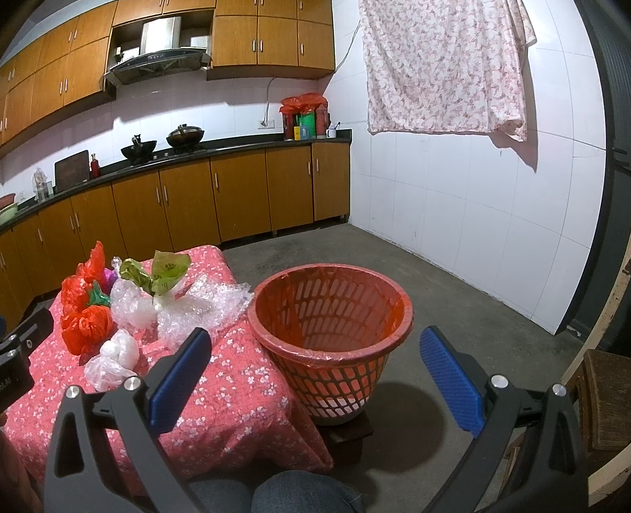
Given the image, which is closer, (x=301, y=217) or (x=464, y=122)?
(x=464, y=122)

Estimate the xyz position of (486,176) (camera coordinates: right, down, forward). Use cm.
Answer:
(88.5, -41.9, 103.1)

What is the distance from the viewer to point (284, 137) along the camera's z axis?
2215mm

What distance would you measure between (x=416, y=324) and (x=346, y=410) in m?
0.745

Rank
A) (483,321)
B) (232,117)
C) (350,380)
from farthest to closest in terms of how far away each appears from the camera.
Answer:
(232,117), (483,321), (350,380)

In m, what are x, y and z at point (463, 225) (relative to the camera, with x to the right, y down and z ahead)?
(0.849, -0.184, 1.256)

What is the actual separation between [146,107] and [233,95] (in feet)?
2.663

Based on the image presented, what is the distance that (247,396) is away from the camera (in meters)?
0.250

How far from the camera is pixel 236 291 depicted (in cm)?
41.6

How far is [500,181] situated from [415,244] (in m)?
0.773

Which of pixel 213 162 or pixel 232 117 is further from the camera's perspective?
pixel 232 117

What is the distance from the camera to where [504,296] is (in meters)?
1.077

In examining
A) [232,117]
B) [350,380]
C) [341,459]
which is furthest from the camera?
[232,117]

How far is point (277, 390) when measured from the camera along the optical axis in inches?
10.34

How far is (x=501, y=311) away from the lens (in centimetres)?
103.0

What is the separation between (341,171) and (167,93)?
5.730ft

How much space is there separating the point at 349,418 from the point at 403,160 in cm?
156.5

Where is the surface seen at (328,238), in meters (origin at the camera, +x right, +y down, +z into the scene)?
(0.106, -0.140, 2.001)

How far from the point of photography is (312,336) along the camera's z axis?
0.570 metres

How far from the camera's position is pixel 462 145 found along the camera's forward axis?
43.52 inches

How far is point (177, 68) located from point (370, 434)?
2.561 meters

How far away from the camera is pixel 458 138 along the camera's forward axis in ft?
3.662
